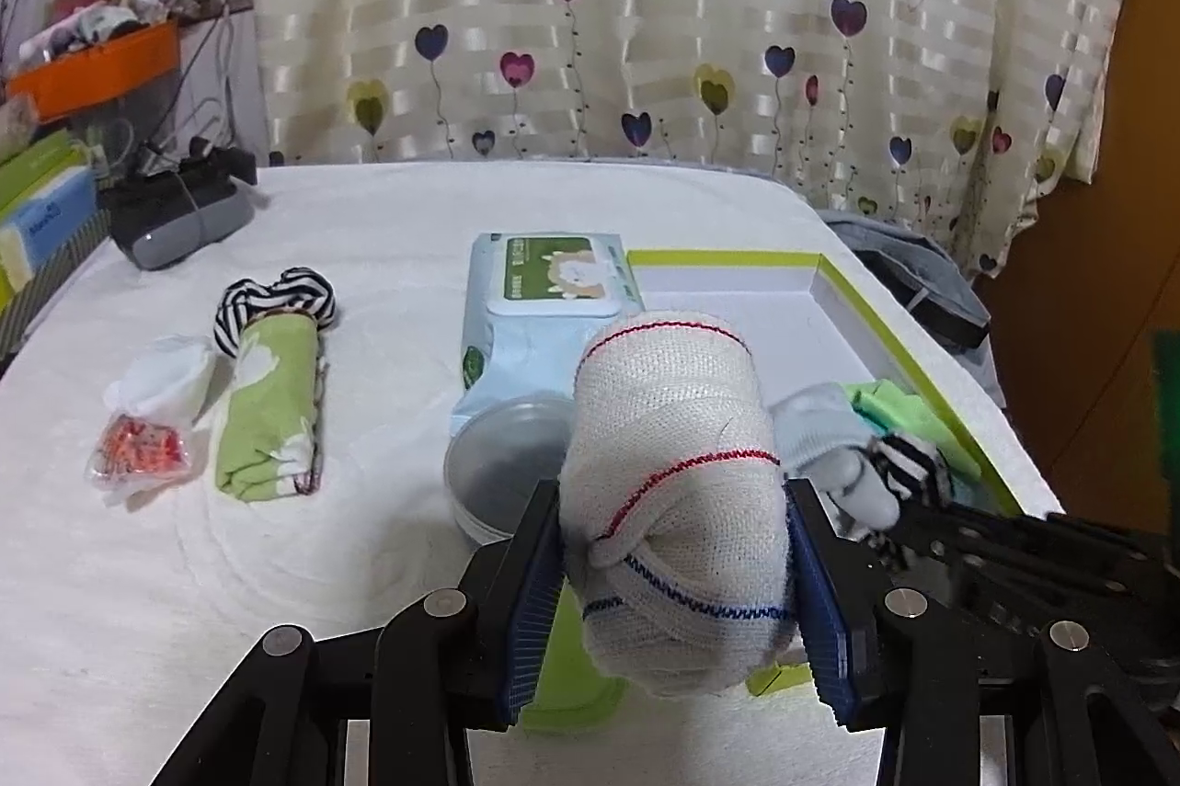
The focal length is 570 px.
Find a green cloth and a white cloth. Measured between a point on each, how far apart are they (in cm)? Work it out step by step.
Green cloth: at (265, 450), depth: about 20.6 cm
White cloth: at (673, 512), depth: about 9.1 cm
Difference across the image: about 18.4 cm
Depth difference = 20.6 - 9.1 = 11.5 cm
Total distance = sqrt(difference across the image^2 + depth difference^2) = sqrt(18.4^2 + 11.5^2) = 21.7 cm
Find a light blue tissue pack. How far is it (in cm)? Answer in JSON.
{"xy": [541, 292], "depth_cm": 25.8}
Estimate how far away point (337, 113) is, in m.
0.578
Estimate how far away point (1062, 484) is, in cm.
87.3
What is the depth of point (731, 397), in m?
0.110
